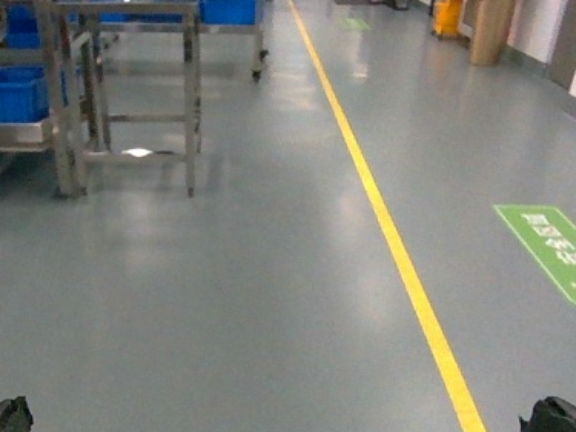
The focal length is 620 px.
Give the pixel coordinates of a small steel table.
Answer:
[139,65]

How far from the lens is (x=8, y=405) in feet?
0.29

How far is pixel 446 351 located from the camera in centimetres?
177.0

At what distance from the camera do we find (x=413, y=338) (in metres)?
1.82

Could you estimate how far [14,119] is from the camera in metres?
2.33

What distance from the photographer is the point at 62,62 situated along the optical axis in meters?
2.40
